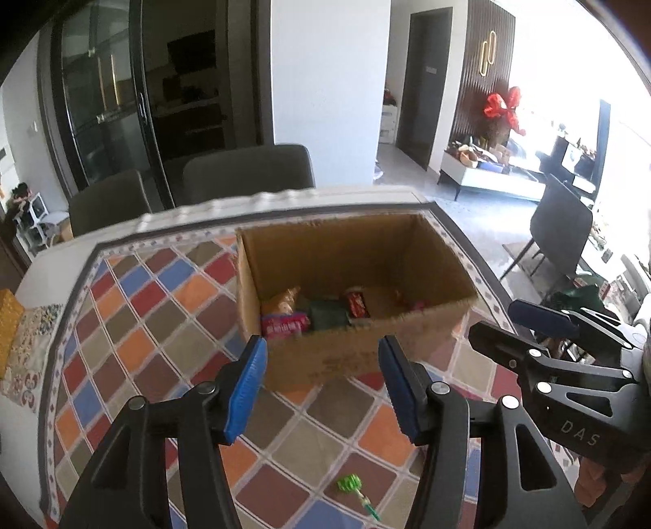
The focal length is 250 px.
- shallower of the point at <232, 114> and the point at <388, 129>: the point at <232, 114>
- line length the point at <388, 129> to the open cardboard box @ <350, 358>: 143.4 in
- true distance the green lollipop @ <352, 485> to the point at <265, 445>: 4.4 in
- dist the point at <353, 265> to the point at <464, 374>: 9.2 in
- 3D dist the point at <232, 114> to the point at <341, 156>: 28.6 in
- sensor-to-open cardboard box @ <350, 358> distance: 9.5 in
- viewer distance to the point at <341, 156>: 51.9 in
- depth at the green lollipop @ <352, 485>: 7.8 in
